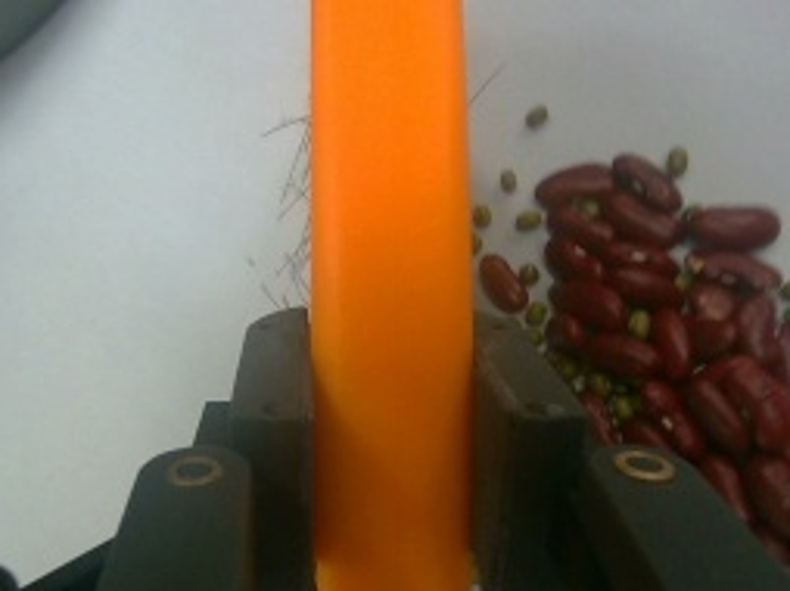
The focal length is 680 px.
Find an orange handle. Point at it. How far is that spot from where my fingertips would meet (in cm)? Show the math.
Where the fingertips would meet: pixel (382, 412), depth ~ 11.2 cm
Orange handle: pixel (390, 241), depth ~ 8.8 cm
Forward = object depth - fingertip depth = 8.8 - 11.2 = -2.4 cm
Right of the fingertips ~ -0.1 cm
Down from the fingertips ~ -2.4 cm
Distance = sqrt(forward**2 + right**2 + down**2) = sqrt((-2.4)**2 + (-0.1)**2 + (-2.4)**2) = 3.4 cm
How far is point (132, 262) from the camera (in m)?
0.21
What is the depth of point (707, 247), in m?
0.14
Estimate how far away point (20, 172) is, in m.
0.24
